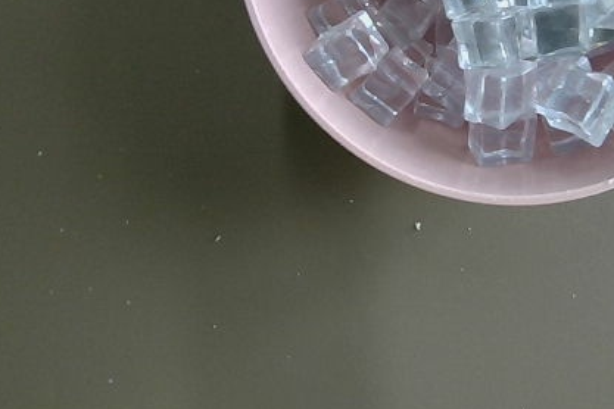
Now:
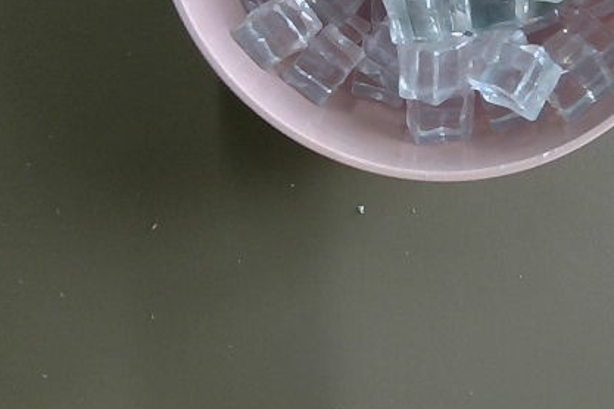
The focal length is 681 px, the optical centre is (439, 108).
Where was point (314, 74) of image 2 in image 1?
[380, 95]
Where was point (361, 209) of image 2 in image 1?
[418, 226]
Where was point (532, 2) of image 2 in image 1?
[597, 29]
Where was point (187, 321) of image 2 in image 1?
[248, 331]
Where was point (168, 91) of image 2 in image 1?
[234, 108]
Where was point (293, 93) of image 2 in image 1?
[361, 114]
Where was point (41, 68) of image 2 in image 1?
[115, 83]
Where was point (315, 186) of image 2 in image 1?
[374, 202]
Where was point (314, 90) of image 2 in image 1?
[380, 111]
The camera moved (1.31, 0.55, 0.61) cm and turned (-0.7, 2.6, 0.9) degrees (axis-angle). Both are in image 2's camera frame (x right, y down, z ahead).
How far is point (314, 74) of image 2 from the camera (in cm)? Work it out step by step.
Match in image 1: (380, 95)
Lens distortion: small
Without the rotation = (380, 95) rotated by (0.7, -2.6, -0.9) degrees = (348, 88)
Parallax in x = 348 - 314 = 34 px
Pixels from centre = 348 - 439 = -91 px
Depth = (focal length · move right - pixels from centre · move ahead) / parallax = (681 · 1.31 - (-91) · 0.61) / 34 = (892.11 - (-55.51)) / 34 = 947.62 / 34 = 27.9 cm
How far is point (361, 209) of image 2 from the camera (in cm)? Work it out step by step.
Match in image 1: (418, 226)
Lens distortion: small
Without the rotation = (418, 226) rotated by (0.7, -2.6, -0.9) degrees = (389, 218)
Parallax in x = 389 - 361 = 28 px
Pixels from centre = 389 - 439 = -50 px
Depth = (focal length · move right - pixels from centre · move ahead) / parallax = (681 · 1.31 - (-50) · 0.61) / 28 = (892.11 - (-30.5)) / 28 = 922.61 / 28 = 33.0 cm
